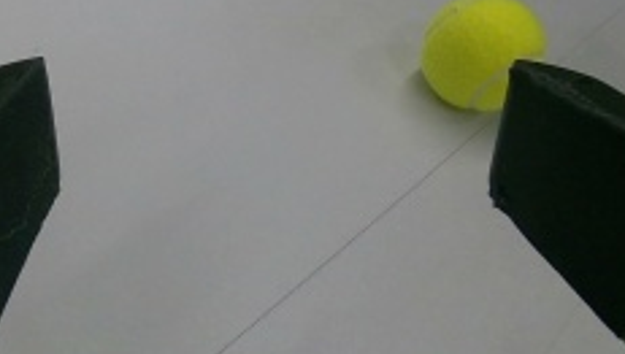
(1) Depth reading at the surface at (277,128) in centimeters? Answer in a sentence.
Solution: The surface at (277,128) has a depth from the camera of 31.2 centimeters.
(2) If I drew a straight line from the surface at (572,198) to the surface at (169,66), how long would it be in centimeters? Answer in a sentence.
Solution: A straight line from the surface at (572,198) to the surface at (169,66) would be 26.2 centimeters long.
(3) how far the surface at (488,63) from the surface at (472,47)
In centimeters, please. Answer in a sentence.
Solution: The direct distance between the surface at (488,63) and the surface at (472,47) works out to 1.2 centimeters.
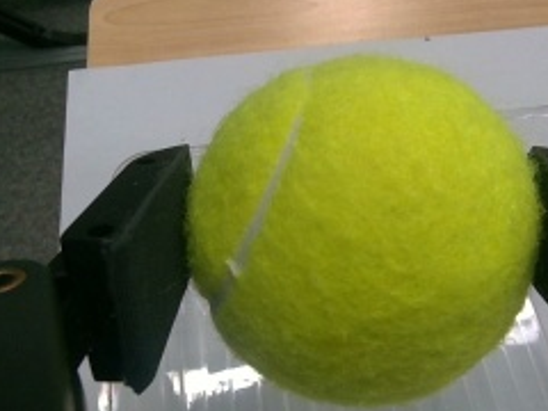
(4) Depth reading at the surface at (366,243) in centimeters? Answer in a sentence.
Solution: The surface at (366,243) has a depth from the camera of 7.7 centimeters.
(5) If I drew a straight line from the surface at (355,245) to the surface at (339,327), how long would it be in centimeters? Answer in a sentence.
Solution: A straight line from the surface at (355,245) to the surface at (339,327) would be 1.4 centimeters long.
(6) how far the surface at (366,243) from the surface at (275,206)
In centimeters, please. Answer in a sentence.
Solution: The direct distance between the surface at (366,243) and the surface at (275,206) works out to 1.6 centimeters.
